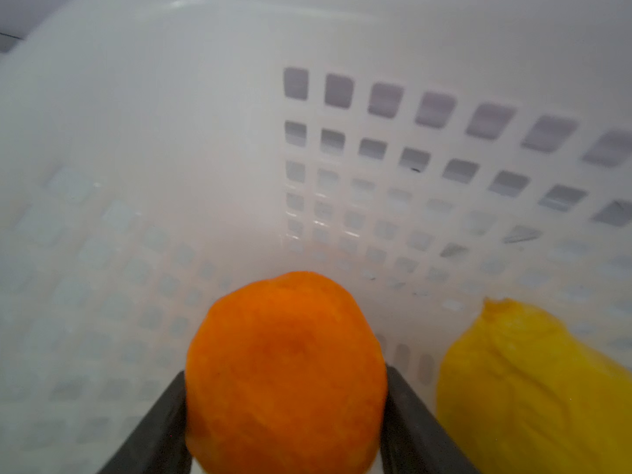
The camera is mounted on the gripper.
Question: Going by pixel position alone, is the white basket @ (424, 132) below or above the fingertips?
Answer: above

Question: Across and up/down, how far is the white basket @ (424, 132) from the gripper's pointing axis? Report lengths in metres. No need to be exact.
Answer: right by 0.03 m; up by 0.07 m

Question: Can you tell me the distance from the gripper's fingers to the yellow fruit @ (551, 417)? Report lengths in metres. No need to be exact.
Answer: 0.07 m

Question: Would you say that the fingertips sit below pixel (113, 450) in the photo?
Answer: no

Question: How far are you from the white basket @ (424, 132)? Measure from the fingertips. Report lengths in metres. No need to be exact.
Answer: 0.08 m

